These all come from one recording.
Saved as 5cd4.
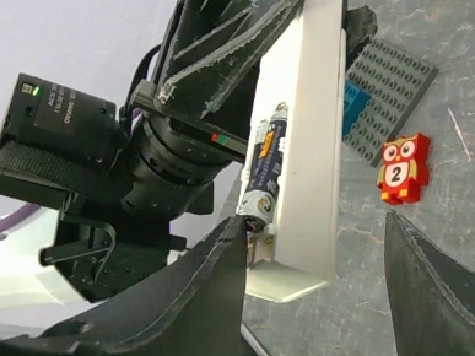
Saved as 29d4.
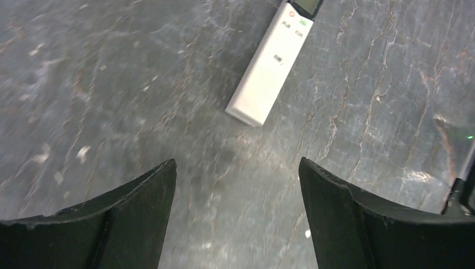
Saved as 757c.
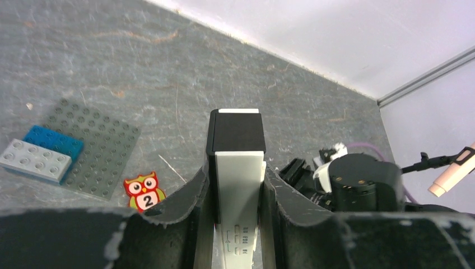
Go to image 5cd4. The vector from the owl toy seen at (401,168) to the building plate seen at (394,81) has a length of 12cm.
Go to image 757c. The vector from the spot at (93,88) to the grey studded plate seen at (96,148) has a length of 11cm.
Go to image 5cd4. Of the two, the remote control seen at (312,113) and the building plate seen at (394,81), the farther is the building plate.
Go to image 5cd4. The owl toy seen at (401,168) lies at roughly 52cm from the camera.
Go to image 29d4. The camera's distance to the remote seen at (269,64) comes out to 19cm.
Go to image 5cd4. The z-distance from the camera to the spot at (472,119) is 49cm.
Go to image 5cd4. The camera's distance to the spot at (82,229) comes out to 36cm.
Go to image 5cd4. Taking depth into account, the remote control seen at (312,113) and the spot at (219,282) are 8cm apart.
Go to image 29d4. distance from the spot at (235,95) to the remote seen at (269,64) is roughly 4cm
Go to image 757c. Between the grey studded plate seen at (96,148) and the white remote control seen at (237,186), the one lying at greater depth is the grey studded plate.
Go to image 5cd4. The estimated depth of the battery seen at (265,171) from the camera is 17cm.
